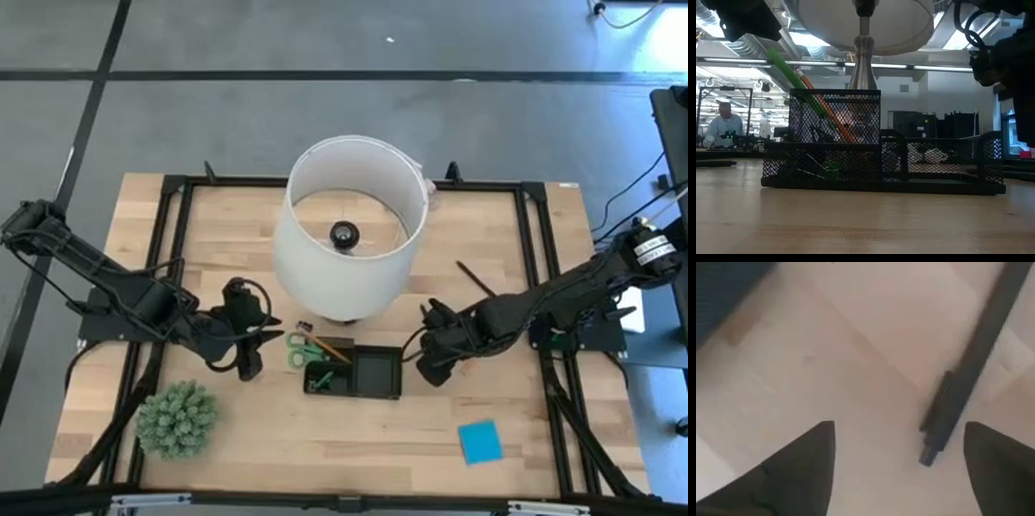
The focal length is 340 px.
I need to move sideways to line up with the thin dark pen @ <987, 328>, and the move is 0.036 m right.
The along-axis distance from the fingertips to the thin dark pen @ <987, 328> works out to 0.046 m.
